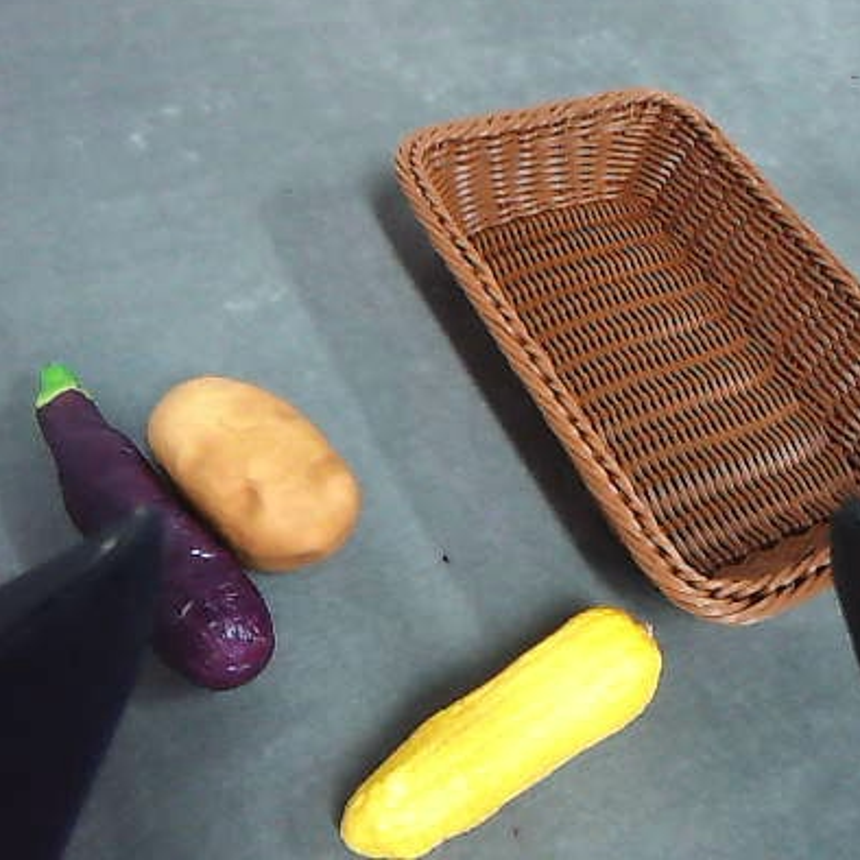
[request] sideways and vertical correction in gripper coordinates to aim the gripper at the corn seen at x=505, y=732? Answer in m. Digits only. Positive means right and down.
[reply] 0.001, 0.180
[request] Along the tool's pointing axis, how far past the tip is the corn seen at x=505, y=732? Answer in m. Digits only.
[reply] 0.164
